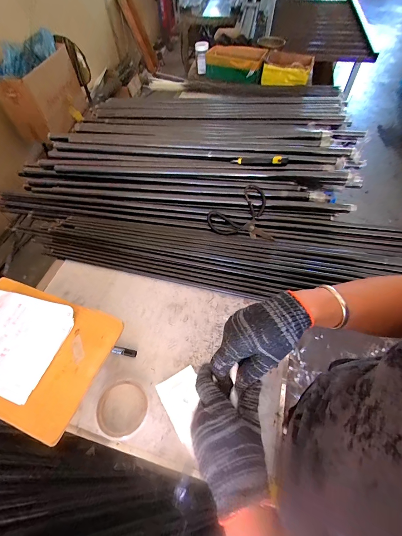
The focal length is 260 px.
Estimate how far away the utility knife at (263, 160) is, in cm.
72.6
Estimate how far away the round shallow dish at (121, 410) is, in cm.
46.7
